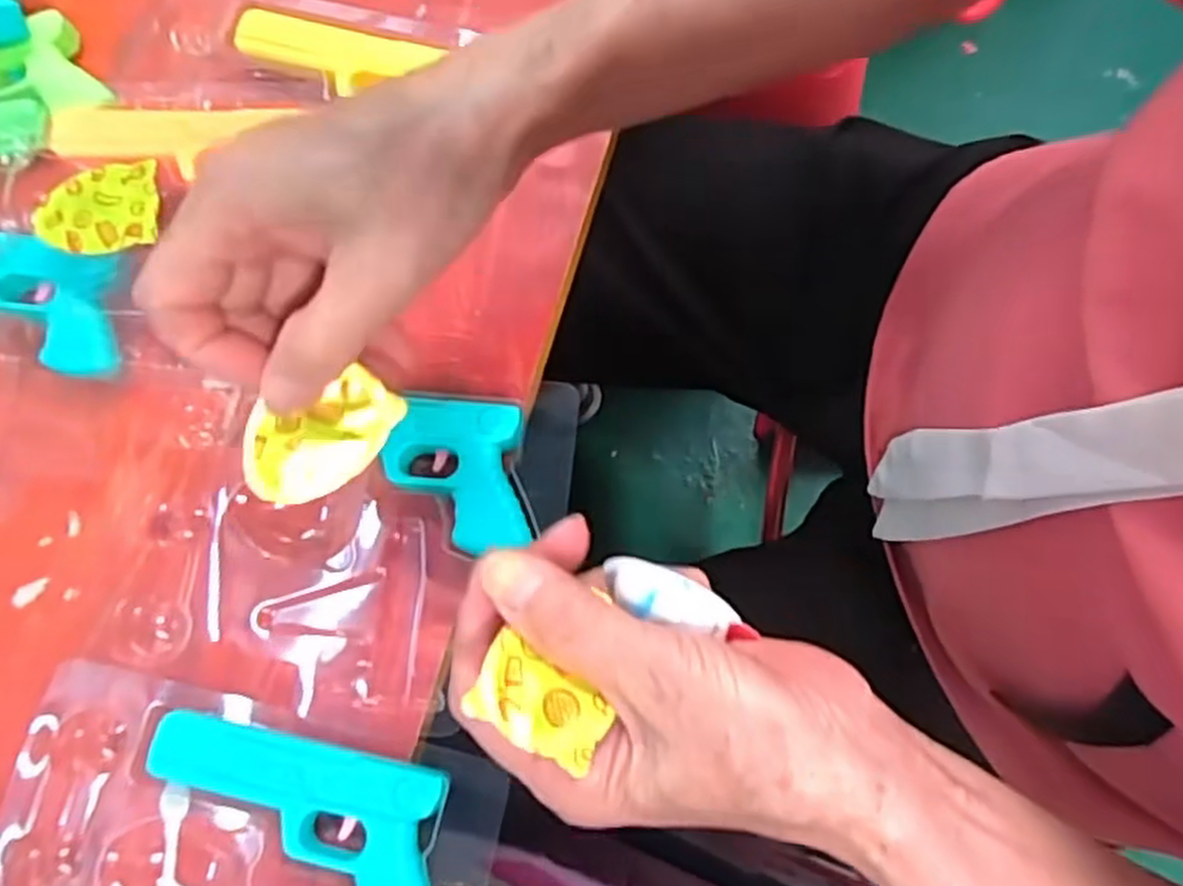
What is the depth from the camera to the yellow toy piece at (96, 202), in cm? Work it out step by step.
Opposite edges: (32, 215), (161, 215)
Real span parallel to the image plane ≈ 5.3 cm
Span in the image = 161 - 32 = 129 px
Focal length ≈ 810 px
Distance from the camera = focal length * real span / span in the image = 810 * 5.3 / 129 = 33.3 cm
